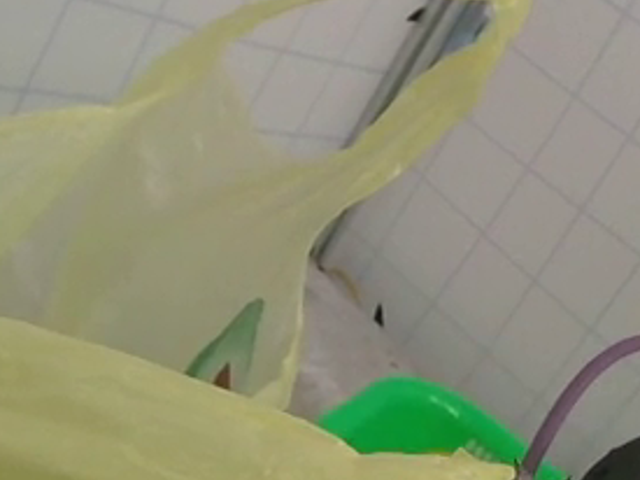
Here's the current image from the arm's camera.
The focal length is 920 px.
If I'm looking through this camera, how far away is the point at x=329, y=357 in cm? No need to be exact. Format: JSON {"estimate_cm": 79}
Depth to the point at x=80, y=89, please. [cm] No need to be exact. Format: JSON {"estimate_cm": 69}
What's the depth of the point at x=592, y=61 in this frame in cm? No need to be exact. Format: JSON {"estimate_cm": 82}
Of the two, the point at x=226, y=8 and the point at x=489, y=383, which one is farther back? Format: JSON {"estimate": "point at x=489, y=383"}
